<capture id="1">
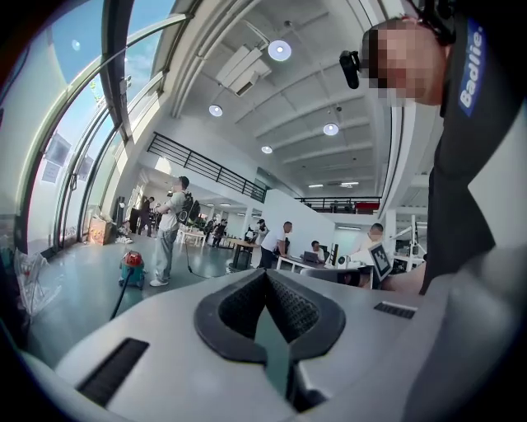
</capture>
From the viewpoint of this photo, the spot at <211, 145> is 5.21 m away.
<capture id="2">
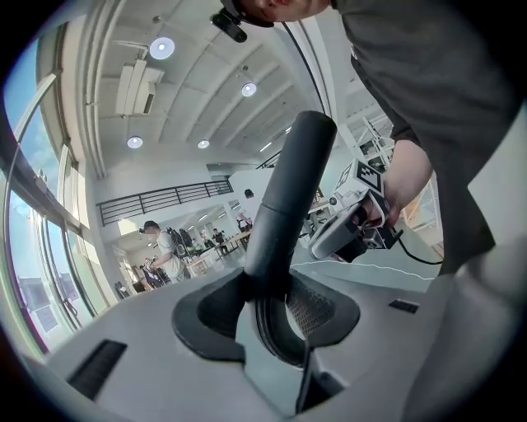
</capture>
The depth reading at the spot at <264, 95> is 5.10 m.
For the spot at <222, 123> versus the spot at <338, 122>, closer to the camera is the spot at <338, 122>.
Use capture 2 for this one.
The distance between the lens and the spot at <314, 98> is 5.27 m.
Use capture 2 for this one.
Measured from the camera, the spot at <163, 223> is 4.16 m away.
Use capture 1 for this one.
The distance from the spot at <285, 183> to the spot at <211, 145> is 5.68 m.
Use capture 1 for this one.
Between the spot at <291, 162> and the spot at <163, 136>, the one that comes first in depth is the spot at <163, 136>.
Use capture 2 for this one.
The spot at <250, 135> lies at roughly 7.81 m from the camera.
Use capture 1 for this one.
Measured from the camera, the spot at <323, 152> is 6.47 m away.
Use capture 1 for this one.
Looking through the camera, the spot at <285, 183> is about 9.06 m away.
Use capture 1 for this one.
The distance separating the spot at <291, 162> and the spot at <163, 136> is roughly 7.45 m.
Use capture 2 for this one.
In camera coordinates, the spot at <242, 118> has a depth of 6.09 m.
